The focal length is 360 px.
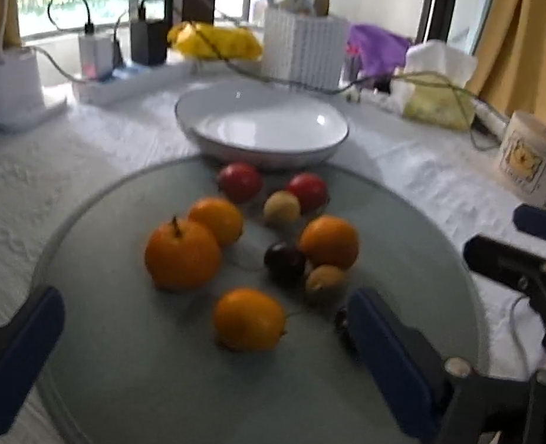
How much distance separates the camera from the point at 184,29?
49.7 centimetres

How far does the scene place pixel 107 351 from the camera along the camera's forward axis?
0.169m

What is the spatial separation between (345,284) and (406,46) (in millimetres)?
594

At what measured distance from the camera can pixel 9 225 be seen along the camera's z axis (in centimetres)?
21.7

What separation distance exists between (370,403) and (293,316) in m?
0.071

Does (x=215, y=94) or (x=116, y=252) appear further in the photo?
(x=215, y=94)

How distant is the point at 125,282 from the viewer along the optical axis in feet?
0.679

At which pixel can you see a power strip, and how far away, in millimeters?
(117,85), 398 millimeters

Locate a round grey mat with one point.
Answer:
(158,401)

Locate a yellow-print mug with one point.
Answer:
(536, 159)

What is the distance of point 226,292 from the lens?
217 mm

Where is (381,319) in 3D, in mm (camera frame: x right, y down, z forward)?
(31, 27, 95)

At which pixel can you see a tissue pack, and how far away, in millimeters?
(438, 94), 471 millimeters

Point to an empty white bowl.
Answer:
(265, 132)

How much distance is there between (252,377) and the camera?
0.177 meters

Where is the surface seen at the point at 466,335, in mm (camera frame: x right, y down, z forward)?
(138, 79, 218)

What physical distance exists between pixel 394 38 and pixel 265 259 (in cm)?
59.0

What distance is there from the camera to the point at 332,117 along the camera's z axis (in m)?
0.384

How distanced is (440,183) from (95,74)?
43.1cm

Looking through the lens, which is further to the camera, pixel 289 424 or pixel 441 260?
pixel 441 260

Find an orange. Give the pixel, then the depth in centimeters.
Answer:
(248,319), 17.3 centimeters

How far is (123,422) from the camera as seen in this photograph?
0.142 m

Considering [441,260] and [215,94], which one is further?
[215,94]
